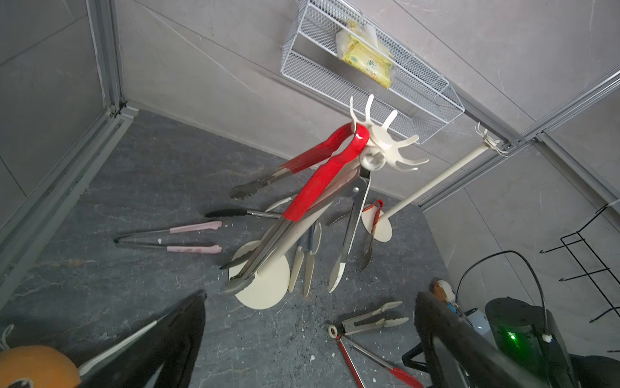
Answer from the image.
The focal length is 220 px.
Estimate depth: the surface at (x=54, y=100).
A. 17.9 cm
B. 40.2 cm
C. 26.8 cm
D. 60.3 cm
B. 40.2 cm
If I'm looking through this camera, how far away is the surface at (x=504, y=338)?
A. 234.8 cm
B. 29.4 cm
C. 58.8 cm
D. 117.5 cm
B. 29.4 cm
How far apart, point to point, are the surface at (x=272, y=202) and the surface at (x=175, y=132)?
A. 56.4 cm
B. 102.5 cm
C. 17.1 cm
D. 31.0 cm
D. 31.0 cm
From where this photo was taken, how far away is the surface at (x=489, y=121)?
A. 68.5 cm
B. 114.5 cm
A. 68.5 cm
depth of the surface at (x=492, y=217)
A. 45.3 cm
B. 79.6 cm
B. 79.6 cm
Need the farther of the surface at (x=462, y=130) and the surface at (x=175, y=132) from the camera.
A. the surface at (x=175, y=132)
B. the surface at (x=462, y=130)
B. the surface at (x=462, y=130)
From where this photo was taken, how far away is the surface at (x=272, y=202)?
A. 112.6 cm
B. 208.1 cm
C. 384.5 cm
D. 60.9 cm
D. 60.9 cm
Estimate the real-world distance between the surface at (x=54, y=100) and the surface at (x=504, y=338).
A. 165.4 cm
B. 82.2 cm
B. 82.2 cm
